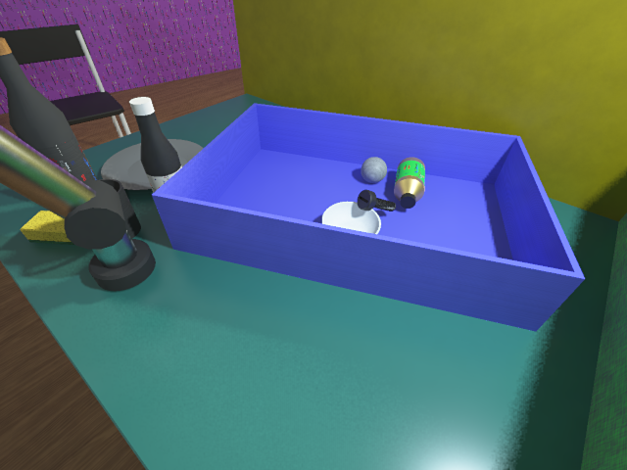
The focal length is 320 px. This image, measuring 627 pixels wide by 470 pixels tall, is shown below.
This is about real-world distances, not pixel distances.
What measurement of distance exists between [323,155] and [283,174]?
12.6 cm

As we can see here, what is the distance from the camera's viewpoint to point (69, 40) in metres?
1.954

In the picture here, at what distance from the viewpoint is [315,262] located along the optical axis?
1.627 ft

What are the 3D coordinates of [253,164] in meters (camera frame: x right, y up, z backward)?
(-0.149, 0.174, -0.790)

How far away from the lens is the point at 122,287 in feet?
1.636

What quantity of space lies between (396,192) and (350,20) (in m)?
0.467

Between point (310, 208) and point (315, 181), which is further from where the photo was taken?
point (315, 181)

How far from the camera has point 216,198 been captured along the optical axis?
0.672 metres

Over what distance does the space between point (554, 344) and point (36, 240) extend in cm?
86.4

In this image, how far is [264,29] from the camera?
3.176 feet

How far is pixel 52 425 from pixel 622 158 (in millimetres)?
1762

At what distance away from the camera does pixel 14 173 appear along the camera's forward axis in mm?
357

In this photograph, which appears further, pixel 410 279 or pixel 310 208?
pixel 310 208

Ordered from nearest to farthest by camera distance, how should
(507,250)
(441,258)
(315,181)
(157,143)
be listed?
(441,258) → (157,143) → (507,250) → (315,181)

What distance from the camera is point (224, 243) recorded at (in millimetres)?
525

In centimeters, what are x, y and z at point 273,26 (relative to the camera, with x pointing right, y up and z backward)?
(-11.7, 61.4, -94.0)

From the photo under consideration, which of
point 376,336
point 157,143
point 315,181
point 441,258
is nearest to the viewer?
point 441,258

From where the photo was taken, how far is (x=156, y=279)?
20.65 inches

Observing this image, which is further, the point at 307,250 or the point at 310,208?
the point at 310,208

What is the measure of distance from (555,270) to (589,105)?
407mm

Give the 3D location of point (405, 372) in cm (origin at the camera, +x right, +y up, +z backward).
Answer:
(12.0, -18.0, -41.8)

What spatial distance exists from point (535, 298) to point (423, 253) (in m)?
0.160

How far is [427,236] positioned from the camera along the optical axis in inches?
23.95
